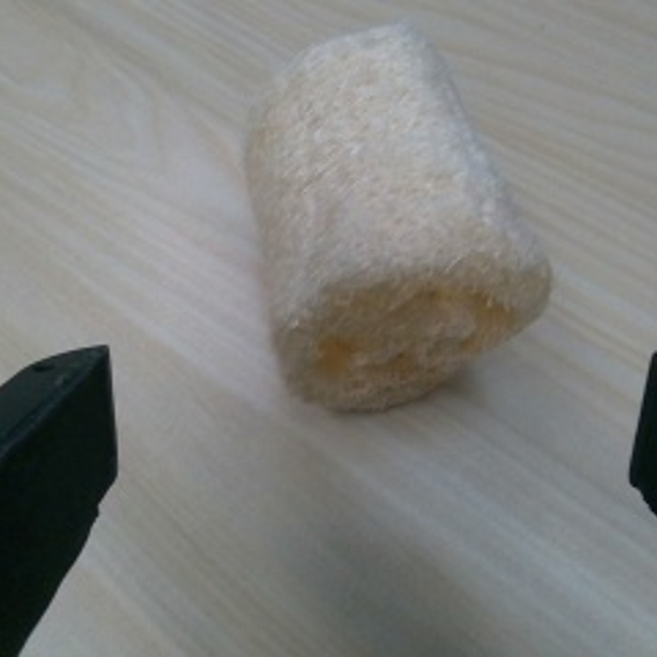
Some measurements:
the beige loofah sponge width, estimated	0.05 m
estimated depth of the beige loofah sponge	0.11 m
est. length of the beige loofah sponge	0.08 m
